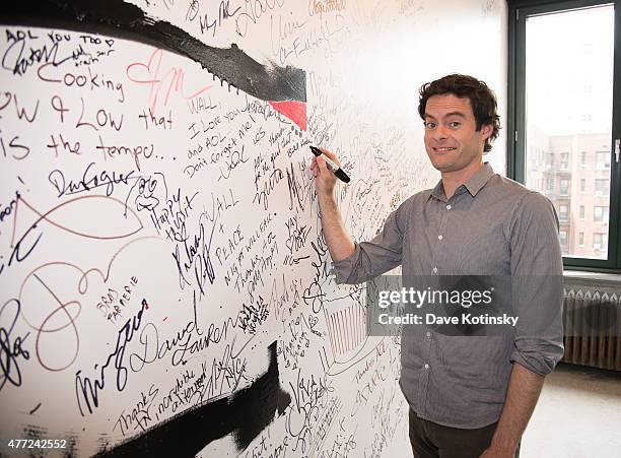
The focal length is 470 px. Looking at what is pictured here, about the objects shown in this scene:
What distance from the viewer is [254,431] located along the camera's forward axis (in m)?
1.04

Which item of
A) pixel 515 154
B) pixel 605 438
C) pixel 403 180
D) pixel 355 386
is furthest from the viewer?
pixel 515 154

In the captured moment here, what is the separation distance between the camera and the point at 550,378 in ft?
10.7

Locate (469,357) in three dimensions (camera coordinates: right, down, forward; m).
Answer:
(0.39, 0.32, 1.17)

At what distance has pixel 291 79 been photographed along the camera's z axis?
1.12 metres

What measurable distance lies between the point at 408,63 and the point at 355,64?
448 millimetres

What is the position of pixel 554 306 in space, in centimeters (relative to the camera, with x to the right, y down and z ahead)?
(56, 18, 108)

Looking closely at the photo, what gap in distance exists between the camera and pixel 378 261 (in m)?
1.36

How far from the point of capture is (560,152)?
3.50 meters

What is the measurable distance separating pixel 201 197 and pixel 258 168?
0.19 meters

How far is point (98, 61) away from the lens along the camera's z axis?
703mm

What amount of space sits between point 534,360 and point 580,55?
3120 mm

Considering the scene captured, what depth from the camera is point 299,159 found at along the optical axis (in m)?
1.18

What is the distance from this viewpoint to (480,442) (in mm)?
1170

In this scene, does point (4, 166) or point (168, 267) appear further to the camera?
point (168, 267)

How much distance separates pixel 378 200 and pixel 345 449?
2.62 ft

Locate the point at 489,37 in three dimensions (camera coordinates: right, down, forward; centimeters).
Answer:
(112, -120, 297)

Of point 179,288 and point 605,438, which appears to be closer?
point 179,288

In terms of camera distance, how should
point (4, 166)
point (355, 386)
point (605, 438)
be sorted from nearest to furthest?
point (4, 166), point (355, 386), point (605, 438)

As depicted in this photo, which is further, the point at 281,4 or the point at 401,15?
the point at 401,15

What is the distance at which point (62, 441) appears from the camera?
682mm

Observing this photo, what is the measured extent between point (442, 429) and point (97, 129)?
3.42ft

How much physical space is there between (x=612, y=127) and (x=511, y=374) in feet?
9.47
